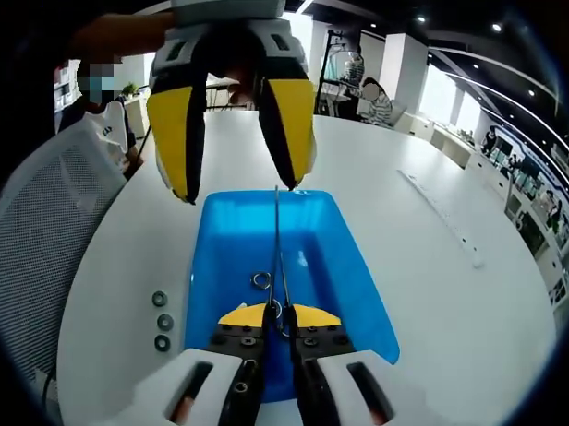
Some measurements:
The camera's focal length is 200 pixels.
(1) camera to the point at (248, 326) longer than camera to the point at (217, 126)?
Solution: No
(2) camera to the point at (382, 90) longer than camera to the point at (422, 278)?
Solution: Yes
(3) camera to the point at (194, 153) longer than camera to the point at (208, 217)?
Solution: No
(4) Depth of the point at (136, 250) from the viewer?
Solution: Approximately 0.171 metres
